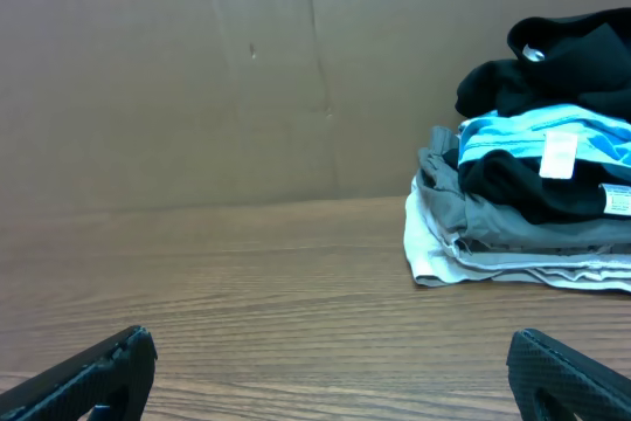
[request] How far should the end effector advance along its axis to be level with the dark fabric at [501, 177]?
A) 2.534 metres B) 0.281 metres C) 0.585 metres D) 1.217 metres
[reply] B
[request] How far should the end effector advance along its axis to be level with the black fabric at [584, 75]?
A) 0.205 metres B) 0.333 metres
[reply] B
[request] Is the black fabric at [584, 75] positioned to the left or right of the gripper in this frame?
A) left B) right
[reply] B
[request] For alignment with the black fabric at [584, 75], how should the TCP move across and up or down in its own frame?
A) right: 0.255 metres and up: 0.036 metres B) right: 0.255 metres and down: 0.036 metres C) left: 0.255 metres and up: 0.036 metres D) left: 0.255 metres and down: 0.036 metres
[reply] A
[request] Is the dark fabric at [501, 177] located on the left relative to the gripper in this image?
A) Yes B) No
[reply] B
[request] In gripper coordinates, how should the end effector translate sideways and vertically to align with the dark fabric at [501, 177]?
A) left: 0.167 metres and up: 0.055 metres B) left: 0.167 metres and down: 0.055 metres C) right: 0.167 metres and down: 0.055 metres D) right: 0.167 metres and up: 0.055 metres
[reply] C
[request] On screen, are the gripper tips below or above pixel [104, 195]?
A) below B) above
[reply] A
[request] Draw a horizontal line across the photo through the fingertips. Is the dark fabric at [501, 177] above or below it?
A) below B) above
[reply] B
